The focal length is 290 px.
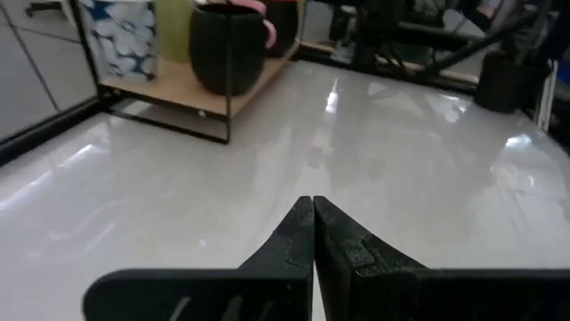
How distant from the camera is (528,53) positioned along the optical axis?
61.0 centimetres

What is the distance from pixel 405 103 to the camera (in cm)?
58.2

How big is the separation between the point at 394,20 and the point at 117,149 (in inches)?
23.86

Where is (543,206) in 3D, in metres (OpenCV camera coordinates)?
(0.332, 0.056, 0.369)

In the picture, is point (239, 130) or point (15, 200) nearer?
point (15, 200)

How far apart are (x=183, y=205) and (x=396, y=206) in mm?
242

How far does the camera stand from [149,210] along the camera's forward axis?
0.954ft

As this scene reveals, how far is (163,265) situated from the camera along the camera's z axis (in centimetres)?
24.6

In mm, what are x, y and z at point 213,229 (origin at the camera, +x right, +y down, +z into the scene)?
(-72, 65, 282)

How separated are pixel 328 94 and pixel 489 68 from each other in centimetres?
34.5

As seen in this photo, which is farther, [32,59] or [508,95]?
[32,59]

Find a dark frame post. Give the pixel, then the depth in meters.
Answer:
[228, 80], 0.349 meters

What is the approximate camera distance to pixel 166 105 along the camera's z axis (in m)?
0.389

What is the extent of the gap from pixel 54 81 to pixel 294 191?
273.0 centimetres

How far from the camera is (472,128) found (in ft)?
1.732

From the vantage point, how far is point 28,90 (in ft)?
6.869

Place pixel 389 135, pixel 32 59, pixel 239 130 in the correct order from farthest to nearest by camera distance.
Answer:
1. pixel 32 59
2. pixel 389 135
3. pixel 239 130

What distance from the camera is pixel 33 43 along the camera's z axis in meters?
2.803
